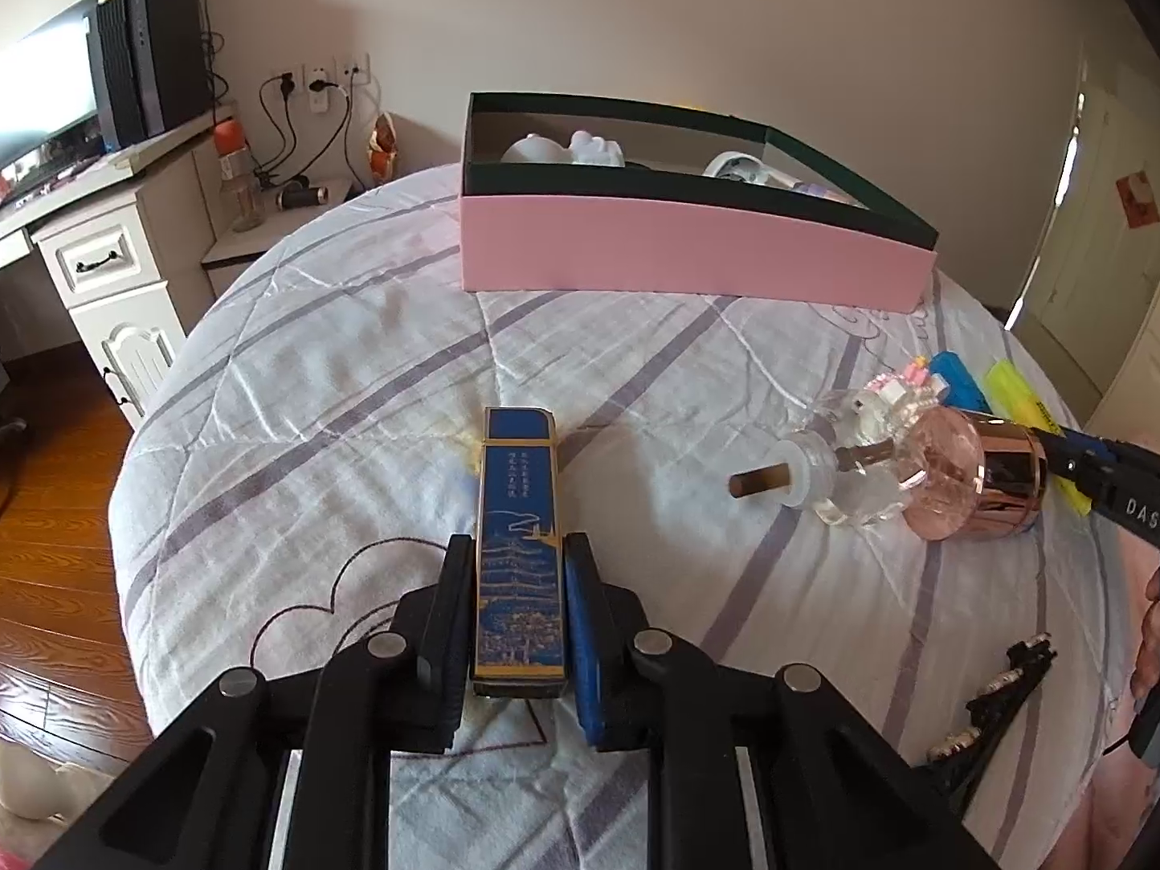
Operator: Identify the one closer to the camera: the blue-and-gold box at pixel [519, 552] or the quilt at pixel [331, 392].
Robot: blue-and-gold box
Operator: To grasp the blue-and-gold box at pixel [519, 552], what opening width is needed (cm)?
Robot: 1.8
